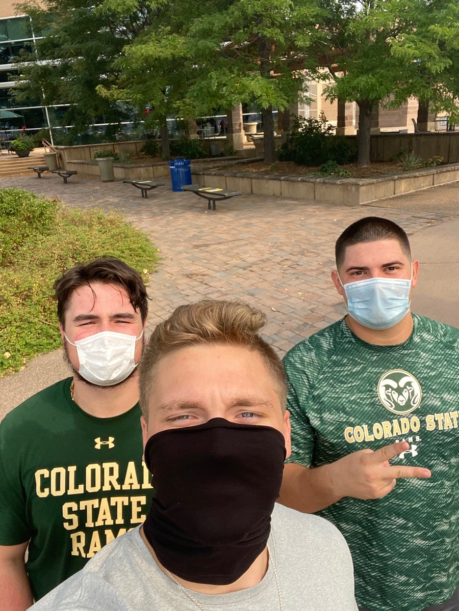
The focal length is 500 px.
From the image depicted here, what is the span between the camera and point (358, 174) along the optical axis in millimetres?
15422

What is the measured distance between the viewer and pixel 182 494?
1081mm

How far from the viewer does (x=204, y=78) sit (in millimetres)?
13812

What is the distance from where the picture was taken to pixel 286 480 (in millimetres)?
1909

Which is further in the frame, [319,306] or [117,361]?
[319,306]

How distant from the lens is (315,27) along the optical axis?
45.7ft

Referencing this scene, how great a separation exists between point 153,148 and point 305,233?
17.0 m

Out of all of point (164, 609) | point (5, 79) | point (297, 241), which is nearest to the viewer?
point (164, 609)

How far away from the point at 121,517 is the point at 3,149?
3912 centimetres

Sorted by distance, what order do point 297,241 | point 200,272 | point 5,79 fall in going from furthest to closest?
point 5,79
point 297,241
point 200,272

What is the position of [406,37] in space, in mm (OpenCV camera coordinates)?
(4190, -6367, 11742)

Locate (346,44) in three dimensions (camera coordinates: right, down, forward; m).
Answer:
(3.40, -7.59, 14.38)

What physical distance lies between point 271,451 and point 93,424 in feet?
3.45

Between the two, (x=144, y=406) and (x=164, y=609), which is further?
(x=144, y=406)

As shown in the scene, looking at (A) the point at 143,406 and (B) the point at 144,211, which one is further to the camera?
(B) the point at 144,211

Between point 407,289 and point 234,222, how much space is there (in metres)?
10.2

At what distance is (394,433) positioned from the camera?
190 cm

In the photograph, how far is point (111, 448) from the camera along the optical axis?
1.95 m

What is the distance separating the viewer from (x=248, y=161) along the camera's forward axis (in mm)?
19703

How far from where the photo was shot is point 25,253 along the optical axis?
28.2 ft

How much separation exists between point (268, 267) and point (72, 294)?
6.55m

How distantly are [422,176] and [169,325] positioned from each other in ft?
49.5

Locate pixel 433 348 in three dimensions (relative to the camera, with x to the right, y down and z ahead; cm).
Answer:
(84, 18, 204)
